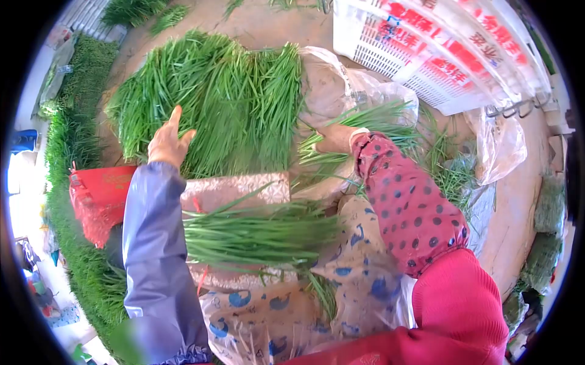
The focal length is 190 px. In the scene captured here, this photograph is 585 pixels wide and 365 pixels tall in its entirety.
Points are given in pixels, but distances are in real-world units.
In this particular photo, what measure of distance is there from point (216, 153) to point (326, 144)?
36.7cm

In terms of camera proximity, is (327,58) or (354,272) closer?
(354,272)

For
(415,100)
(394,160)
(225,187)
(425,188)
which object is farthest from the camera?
(415,100)

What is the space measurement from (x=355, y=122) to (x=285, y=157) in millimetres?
274

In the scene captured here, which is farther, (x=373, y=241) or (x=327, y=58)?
(x=327, y=58)

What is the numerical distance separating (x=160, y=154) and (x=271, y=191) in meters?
0.25

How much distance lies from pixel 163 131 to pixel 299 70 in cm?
55.2

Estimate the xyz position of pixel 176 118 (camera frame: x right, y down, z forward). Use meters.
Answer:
(-0.233, -0.119, 0.301)

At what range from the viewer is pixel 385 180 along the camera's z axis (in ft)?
0.88

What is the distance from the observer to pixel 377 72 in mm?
610

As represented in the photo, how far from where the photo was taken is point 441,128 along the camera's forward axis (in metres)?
0.60

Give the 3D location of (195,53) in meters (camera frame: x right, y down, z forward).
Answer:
(-0.350, -0.442, 0.485)

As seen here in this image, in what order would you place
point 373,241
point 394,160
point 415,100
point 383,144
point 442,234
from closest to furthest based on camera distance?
point 442,234, point 394,160, point 383,144, point 373,241, point 415,100

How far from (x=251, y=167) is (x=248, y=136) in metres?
0.11

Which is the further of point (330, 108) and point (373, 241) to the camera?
point (330, 108)

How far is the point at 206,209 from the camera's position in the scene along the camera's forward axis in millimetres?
440

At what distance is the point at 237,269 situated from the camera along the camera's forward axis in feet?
1.41

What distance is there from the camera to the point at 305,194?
606mm

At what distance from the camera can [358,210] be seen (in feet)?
1.51

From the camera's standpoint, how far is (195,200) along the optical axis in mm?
441

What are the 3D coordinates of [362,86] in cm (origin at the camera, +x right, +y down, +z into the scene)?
(24.9, -33.9, 59.3)

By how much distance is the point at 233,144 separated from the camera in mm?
599

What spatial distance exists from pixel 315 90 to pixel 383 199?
1.847ft
